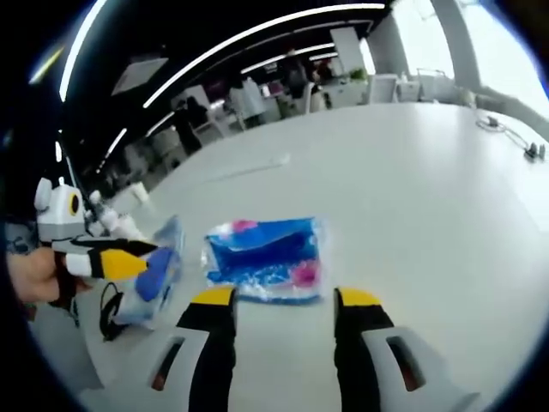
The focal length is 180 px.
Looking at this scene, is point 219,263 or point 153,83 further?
point 153,83

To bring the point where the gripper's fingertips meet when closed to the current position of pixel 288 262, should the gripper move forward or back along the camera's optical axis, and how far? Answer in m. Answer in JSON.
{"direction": "forward", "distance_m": 0.052}

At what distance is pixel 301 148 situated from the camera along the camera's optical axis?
0.451 metres

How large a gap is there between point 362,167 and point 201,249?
0.977 ft

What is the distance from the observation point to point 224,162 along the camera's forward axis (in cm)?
59.0

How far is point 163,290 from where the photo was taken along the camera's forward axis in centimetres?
19.1

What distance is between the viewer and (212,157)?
744 millimetres

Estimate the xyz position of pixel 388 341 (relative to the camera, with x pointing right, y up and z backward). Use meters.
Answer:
(0.040, -0.050, -0.047)

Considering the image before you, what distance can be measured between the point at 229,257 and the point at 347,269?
0.128m

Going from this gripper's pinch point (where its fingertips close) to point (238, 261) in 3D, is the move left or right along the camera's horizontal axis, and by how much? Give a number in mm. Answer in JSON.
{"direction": "left", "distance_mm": 61}

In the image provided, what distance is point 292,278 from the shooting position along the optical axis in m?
0.164

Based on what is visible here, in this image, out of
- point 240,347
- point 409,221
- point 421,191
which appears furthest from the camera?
point 421,191

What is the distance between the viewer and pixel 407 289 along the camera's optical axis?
11.9cm

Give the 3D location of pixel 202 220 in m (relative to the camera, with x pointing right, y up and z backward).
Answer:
(-0.152, -0.021, -0.321)

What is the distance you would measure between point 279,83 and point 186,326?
358.5 centimetres

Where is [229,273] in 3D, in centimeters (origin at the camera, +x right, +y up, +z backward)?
(-6.1, -7.3, -19.2)

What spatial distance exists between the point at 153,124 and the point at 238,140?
458.9 centimetres

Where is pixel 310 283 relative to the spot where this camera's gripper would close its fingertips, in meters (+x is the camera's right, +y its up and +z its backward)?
(0.013, -0.012, -0.026)

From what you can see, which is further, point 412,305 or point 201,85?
point 201,85

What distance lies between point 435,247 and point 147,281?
38.6 cm

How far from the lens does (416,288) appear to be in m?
0.115

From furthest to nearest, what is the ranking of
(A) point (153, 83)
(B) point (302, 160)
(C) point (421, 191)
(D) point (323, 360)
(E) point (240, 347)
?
(A) point (153, 83) → (B) point (302, 160) → (C) point (421, 191) → (E) point (240, 347) → (D) point (323, 360)

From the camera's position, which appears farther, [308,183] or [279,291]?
[308,183]

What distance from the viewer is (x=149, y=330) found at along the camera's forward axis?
0.148 meters

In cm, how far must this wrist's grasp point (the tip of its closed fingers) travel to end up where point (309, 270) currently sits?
3.8

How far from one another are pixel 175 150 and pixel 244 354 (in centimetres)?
464.4

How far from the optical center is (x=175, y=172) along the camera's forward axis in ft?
2.701
